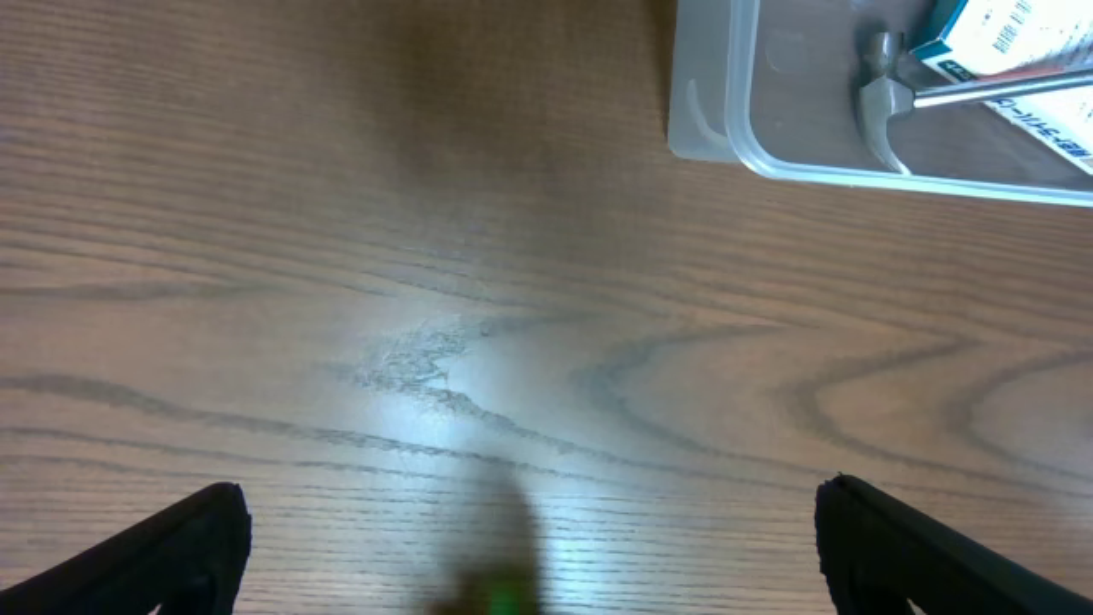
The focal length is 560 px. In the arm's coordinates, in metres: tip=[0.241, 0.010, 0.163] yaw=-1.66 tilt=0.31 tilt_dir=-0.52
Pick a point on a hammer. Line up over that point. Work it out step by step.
Hammer: pixel (890, 99)
Spot straight below the gripper: (501, 313)
Error right in the picture: about 0.188 m
Error up in the picture: about 0.103 m
Picture right, in the arm's axes = (cos(yaw), sin(yaw)) = (cos(-1.66), sin(-1.66)) = (-0.089, -0.996)
Picture up, in the arm's axes = (-sin(yaw), cos(yaw)) = (0.996, -0.089)
Move = error right * picture right + error up * picture up = 0.188 * (-0.089, -0.996) + 0.103 * (0.996, -0.089) = (0.086, -0.196) m
Goal = tip + move = (0.241, 0.010) + (0.086, -0.196) = (0.327, -0.186) m
Distance to move = sqrt(0.086^2 + (-0.196)^2) = 0.214 m
Lined up before moving (within 0.02 m)? 0.214 >= 0.02, so no
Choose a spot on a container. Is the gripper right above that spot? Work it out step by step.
Container: pixel (769, 52)
Spot straight below the gripper: (501, 313)
Error right in the picture: about 0.125 m
Error up in the picture: about 0.123 m
Picture right, in the arm's axes = (cos(yaw), sin(yaw)) = (cos(-1.66), sin(-1.66)) = (-0.089, -0.996)
Picture up, in the arm's axes = (-sin(yaw), cos(yaw)) = (0.996, -0.089)
Move = error right * picture right + error up * picture up = 0.125 * (-0.089, -0.996) + 0.123 * (0.996, -0.089) = (0.111, -0.135) m
Goal = tip + move = (0.241, 0.010) + (0.111, -0.135) = (0.352, -0.125) m
Distance to move = sqrt(0.111^2 + (-0.135)^2) = 0.175 m
Lined up (within 0.02 m)? 0.175 >= 0.02, so no
